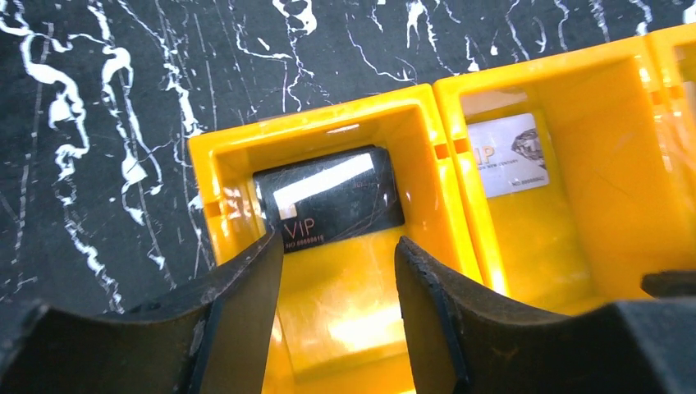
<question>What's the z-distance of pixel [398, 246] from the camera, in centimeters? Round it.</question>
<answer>About 14 cm.</answer>
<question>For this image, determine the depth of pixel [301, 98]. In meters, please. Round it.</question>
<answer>About 0.25 m.</answer>
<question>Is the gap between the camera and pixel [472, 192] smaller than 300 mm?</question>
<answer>Yes.</answer>
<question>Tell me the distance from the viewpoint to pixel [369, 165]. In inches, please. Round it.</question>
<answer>About 10 in.</answer>
